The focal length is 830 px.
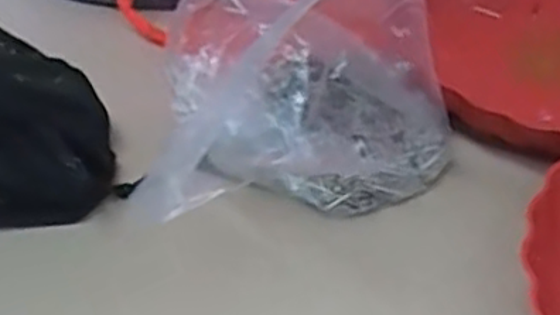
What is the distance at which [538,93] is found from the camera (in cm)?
55.2

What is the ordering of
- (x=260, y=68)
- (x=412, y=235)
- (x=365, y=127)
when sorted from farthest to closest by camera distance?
(x=365, y=127), (x=412, y=235), (x=260, y=68)

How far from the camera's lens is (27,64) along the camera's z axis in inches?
21.30

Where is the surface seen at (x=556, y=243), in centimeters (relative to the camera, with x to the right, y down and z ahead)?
(13.8, 4.4, 40.6)

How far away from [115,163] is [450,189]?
0.687ft

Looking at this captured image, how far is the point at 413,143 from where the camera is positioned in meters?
0.507

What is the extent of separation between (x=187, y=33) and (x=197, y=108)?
0.146ft

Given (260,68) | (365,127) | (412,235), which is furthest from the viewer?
(365,127)

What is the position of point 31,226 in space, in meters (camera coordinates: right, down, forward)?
(-0.142, 0.039, 0.502)

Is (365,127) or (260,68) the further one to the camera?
(365,127)

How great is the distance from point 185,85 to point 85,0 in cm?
31.9

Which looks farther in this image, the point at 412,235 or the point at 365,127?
the point at 365,127

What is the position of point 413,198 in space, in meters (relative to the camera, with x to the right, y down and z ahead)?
(0.079, 0.024, 0.488)

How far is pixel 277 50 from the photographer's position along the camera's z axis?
40.6 cm

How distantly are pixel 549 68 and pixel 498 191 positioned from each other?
13.3 cm

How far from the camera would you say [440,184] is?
0.494 metres

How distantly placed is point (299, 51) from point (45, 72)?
0.208m

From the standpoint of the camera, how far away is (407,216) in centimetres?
48.0

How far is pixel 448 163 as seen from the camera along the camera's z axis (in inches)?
19.72

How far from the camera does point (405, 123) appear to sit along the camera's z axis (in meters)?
0.516

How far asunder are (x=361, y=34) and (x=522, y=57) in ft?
0.638

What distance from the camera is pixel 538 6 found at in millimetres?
611
